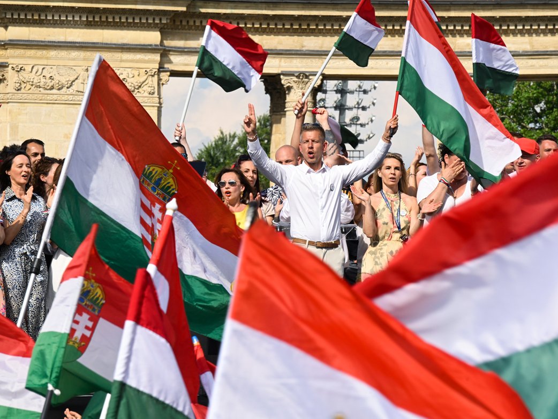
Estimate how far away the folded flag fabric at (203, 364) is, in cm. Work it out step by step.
Edge pixels: (196, 336), (209, 402)
True size ≈ 42.0 cm
Apparent size = √((209 - 196)² + (402 - 336)²) = 67 px
Focal length ≈ 1770 px
Distance = focal length · true size / apparent size = 1770 · 42.0 / 67 = 1109.6 cm
